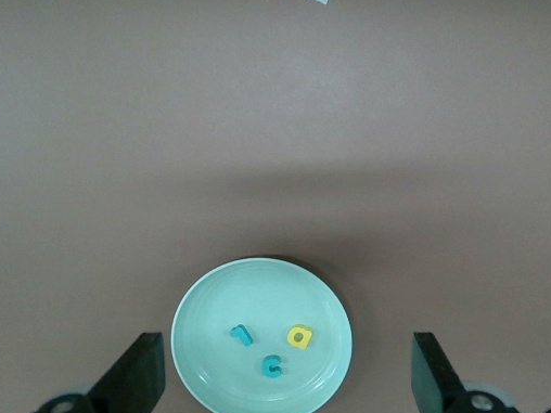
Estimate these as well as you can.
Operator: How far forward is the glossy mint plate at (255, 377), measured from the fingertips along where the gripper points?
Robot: 12.0 inches.
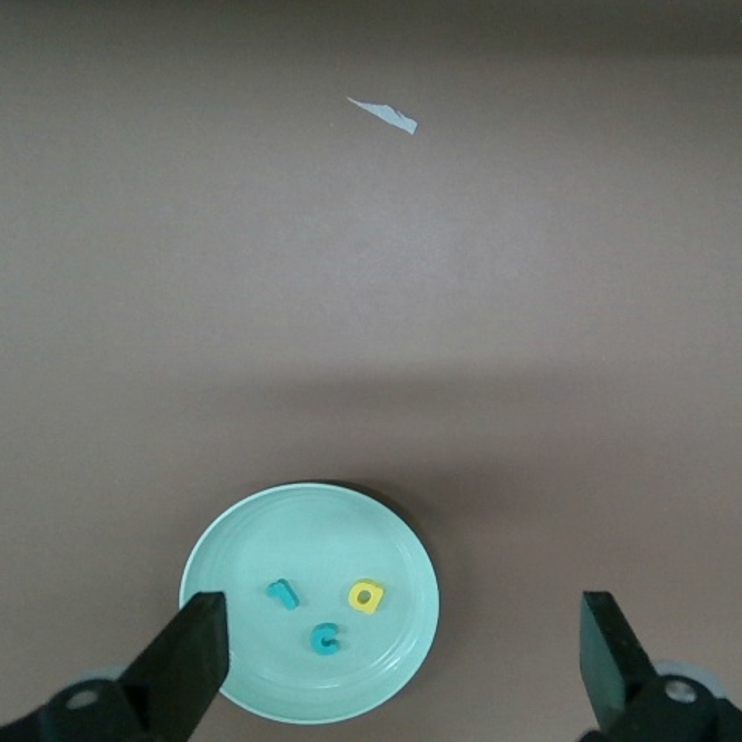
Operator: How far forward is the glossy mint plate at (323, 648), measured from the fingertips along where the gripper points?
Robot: 11.8 inches.
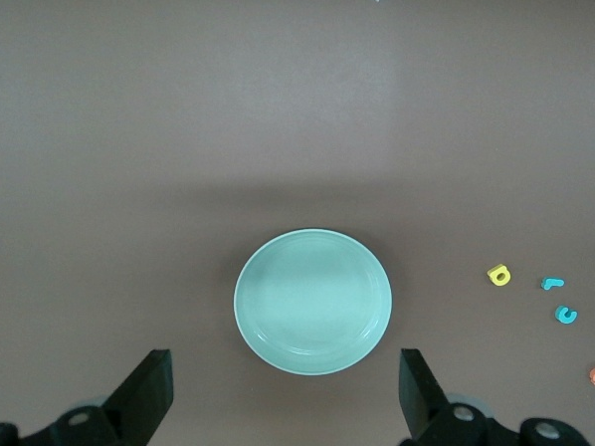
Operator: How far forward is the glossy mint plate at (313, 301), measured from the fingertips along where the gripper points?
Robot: 13.2 inches.
